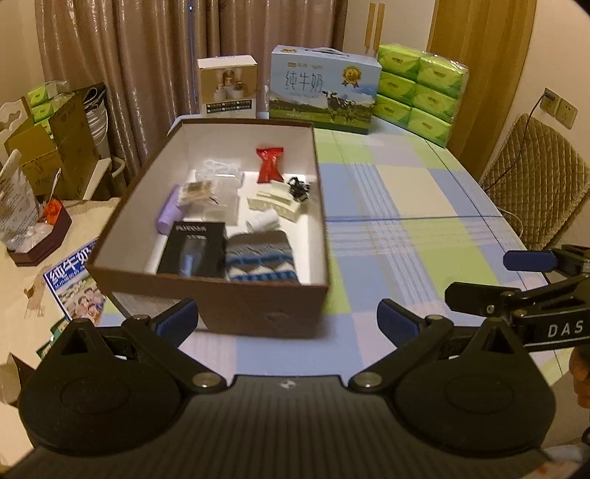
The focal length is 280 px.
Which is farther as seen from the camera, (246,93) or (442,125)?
(442,125)

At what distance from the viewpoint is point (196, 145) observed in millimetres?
493

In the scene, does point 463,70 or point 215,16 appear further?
point 215,16

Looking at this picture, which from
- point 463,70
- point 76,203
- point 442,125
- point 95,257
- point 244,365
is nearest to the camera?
point 95,257

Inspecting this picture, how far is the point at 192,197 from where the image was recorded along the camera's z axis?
0.411 meters

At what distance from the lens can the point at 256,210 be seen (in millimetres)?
463

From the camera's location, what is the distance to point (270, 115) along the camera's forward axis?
68.5cm

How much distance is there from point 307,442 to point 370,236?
425 millimetres

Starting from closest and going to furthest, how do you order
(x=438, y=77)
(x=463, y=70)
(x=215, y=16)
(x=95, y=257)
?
1. (x=95, y=257)
2. (x=463, y=70)
3. (x=438, y=77)
4. (x=215, y=16)

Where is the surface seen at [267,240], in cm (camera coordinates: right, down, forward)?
(-3.0, 1.0, 38.4)

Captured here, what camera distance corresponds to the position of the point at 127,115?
4.329 ft

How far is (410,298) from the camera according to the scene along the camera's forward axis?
0.362m

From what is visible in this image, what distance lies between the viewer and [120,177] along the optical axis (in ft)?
4.644

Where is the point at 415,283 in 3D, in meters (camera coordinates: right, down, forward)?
(0.192, 0.077, 0.380)

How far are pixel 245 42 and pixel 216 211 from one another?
1.283 metres

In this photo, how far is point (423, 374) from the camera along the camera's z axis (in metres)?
0.057

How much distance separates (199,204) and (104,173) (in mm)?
1055

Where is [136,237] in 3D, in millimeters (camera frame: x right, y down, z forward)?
(-207, 6, 331)

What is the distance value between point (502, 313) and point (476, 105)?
102.6 centimetres

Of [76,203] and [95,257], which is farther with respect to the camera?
[76,203]

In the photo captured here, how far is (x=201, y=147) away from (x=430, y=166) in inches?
21.65

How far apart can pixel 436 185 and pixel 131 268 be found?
0.627 meters

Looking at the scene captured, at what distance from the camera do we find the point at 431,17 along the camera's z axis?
0.552 m
